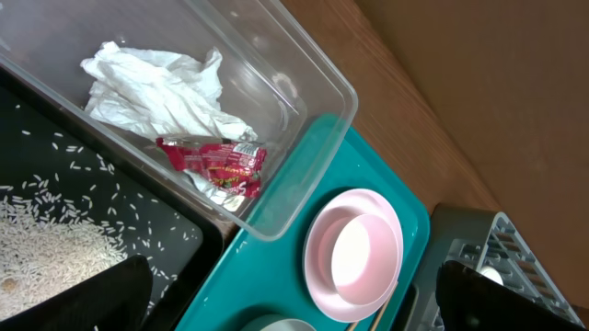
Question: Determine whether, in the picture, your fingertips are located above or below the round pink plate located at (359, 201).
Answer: Below.

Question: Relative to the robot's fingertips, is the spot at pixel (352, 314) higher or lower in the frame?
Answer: Lower.

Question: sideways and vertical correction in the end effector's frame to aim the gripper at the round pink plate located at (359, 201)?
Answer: 92 millimetres right / 166 millimetres down.

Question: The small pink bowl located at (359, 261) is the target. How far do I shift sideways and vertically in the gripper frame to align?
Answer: 94 millimetres right / 250 millimetres down.

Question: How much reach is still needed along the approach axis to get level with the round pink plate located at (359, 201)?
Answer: 299 millimetres.

